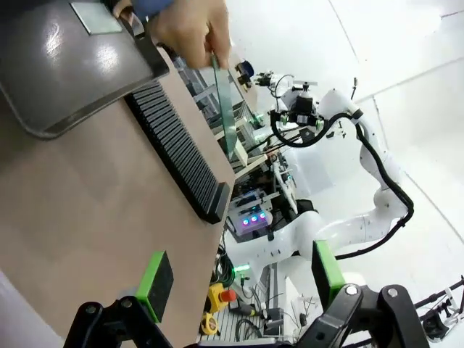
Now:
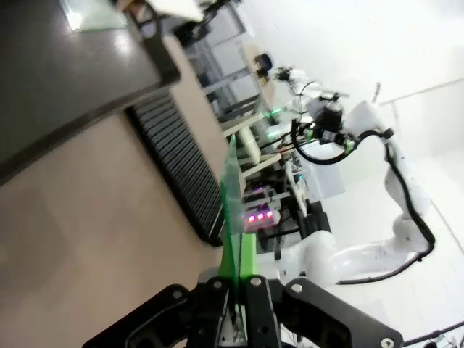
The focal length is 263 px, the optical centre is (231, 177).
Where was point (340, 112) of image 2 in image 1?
[311, 98]
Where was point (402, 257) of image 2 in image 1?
[386, 225]
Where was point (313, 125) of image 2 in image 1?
[288, 112]
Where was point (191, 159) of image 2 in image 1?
[187, 149]
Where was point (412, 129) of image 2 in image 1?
[393, 121]
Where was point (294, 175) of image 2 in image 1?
[282, 174]
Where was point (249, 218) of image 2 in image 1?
[243, 222]
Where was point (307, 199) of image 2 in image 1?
[297, 199]
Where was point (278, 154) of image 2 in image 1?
[264, 155]
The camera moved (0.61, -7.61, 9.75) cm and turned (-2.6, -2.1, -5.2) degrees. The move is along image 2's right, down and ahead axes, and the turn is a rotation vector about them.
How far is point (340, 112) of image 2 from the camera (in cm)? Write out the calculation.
Same point in image 1: (311, 98)
Lens distortion: too large to triangulate
Depth ≈ 64.9 cm
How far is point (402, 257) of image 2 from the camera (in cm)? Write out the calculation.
Same point in image 1: (386, 225)
Lens distortion: too large to triangulate
Depth ≈ 70.3 cm
